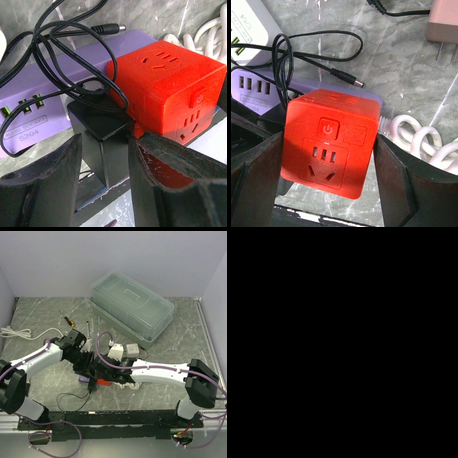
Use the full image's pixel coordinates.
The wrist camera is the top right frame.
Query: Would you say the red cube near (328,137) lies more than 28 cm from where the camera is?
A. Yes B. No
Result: B
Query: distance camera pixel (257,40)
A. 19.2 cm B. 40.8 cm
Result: A
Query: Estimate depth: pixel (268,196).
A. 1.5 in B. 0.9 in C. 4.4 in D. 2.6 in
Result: C
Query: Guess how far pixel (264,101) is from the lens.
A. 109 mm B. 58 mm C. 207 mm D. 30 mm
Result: C
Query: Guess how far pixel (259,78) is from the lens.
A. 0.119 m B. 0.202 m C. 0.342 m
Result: B
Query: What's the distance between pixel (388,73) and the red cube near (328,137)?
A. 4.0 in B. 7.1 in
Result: A
